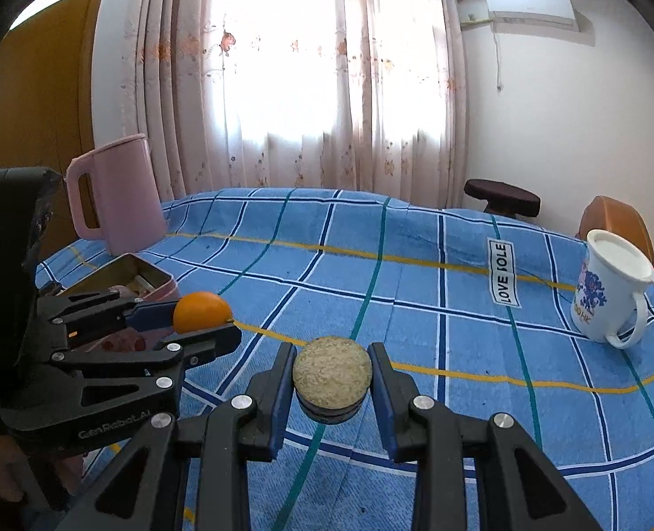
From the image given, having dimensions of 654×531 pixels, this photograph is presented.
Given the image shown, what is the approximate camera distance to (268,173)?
1200 millimetres

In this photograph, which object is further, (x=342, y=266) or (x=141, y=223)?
(x=141, y=223)

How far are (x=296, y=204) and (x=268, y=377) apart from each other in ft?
1.109

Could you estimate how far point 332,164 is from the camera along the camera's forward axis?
1380 millimetres

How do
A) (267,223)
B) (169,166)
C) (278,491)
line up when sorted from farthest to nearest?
(169,166) → (267,223) → (278,491)

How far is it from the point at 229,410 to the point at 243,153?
1179mm

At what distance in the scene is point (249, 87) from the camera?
0.954 m

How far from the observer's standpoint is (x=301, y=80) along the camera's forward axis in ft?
3.544

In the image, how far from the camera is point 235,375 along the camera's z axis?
7.33 inches

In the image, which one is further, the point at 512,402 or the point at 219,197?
the point at 219,197

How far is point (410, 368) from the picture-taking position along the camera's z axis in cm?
18.6

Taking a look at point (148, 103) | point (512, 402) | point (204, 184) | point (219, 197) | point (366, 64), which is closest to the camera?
point (512, 402)

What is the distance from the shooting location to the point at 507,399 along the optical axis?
14.5cm

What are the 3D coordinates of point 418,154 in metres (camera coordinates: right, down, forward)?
(0.674, -0.826, 1.821)

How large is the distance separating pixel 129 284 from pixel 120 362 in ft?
0.928

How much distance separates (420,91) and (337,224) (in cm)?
182.7

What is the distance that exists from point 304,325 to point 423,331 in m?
0.105

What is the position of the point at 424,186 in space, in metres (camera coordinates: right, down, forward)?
(0.737, -0.605, 1.919)

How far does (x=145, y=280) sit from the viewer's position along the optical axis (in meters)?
0.301

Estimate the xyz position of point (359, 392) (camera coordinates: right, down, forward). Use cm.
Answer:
(1.3, 4.8, 9.6)

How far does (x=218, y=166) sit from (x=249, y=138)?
185 mm

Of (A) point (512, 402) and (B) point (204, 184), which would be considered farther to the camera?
(B) point (204, 184)

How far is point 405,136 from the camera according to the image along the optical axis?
1619 mm
